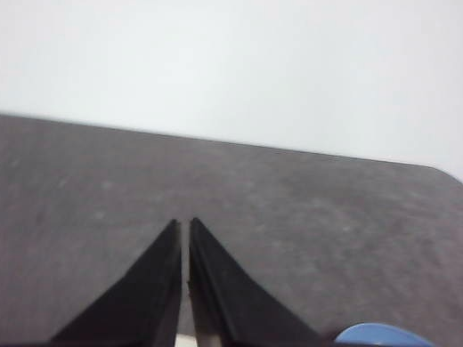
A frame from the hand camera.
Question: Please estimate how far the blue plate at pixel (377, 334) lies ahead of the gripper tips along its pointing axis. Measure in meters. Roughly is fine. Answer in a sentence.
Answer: The axial distance from the jaws to the blue plate at pixel (377, 334) is 0.24 m.

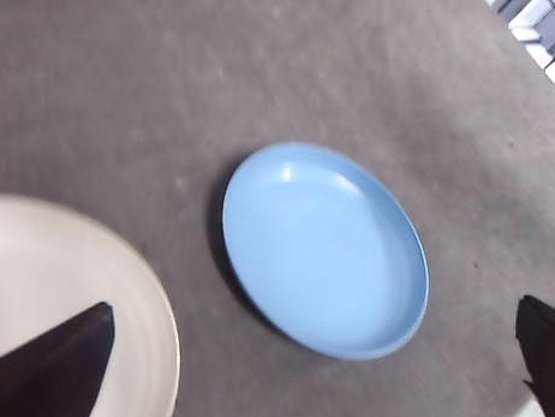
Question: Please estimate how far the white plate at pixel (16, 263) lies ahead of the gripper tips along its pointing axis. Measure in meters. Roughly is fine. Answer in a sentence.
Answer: The axial distance from the jaws to the white plate at pixel (16, 263) is 0.20 m.

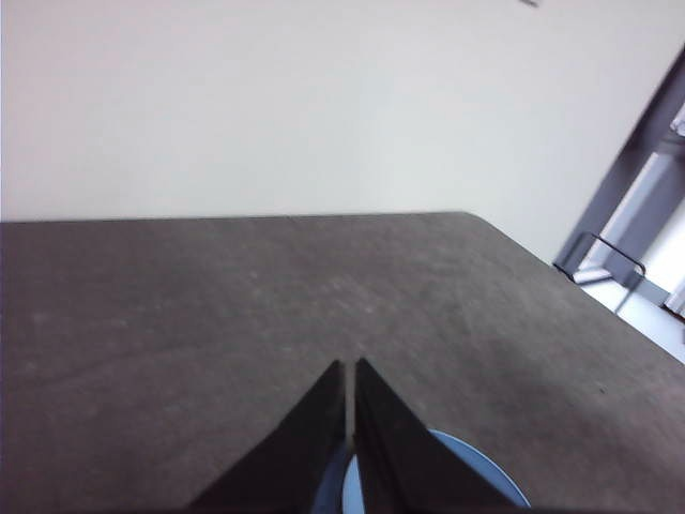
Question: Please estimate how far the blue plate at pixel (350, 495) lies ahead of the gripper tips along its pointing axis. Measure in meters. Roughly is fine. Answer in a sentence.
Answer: The axial distance from the jaws to the blue plate at pixel (350, 495) is 0.23 m.

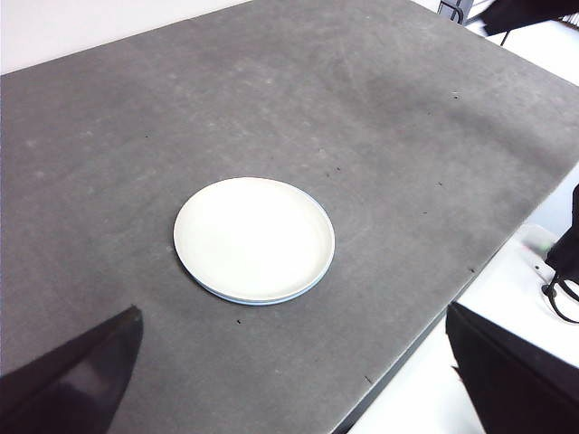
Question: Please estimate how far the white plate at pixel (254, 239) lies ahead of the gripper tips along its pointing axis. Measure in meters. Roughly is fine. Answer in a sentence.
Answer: The axial distance from the jaws to the white plate at pixel (254, 239) is 0.40 m.

